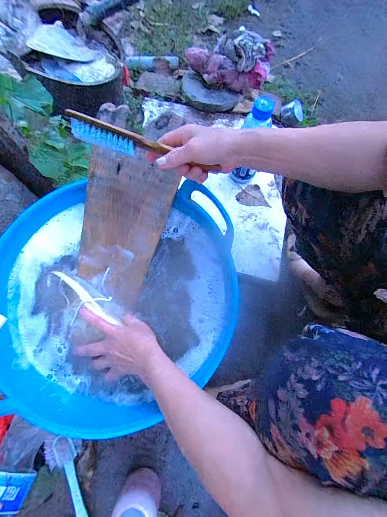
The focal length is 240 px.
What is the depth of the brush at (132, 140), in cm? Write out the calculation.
Edges: (66, 115), (219, 170)
Actual size across the line of sight ≈ 22.2 cm
Size in the image = √((219 - 66)² + (170 - 115)²) = 163 px
Distance = focal length × actual size / size in the image = 240 × 22.2 / 163 = 32.7 cm
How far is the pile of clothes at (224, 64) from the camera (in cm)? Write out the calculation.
Edges: (185, 54), (273, 54)
Actual size across the line of sight ≈ 26.1 cm
Size in the image = 273 - 185 = 88 px
Distance = focal length × actual size / size in the image = 240 × 26.1 / 88 = 71.2 cm
